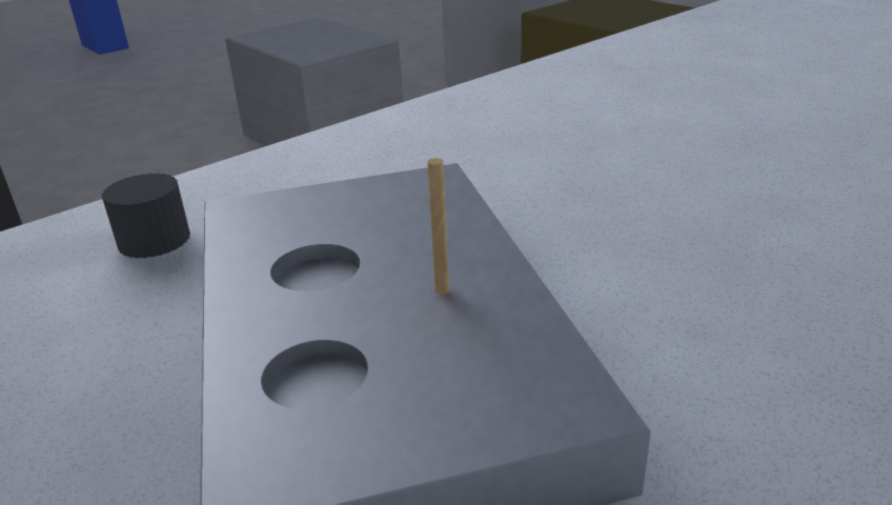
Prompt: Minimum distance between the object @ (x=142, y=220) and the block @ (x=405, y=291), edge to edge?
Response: 1.7 centimetres

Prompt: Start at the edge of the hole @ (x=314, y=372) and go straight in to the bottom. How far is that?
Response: 0.6 centimetres

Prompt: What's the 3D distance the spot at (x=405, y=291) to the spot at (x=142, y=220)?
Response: 14.0 centimetres

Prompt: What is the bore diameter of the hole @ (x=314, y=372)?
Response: 3.2 centimetres

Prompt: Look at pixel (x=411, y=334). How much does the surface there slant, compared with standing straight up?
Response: 90°

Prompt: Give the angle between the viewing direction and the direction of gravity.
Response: 59°

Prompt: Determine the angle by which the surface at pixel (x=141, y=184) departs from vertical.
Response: 90°

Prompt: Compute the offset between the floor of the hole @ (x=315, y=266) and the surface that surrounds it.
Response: 0.7 centimetres

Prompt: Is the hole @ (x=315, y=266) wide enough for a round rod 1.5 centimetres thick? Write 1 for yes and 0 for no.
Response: 1

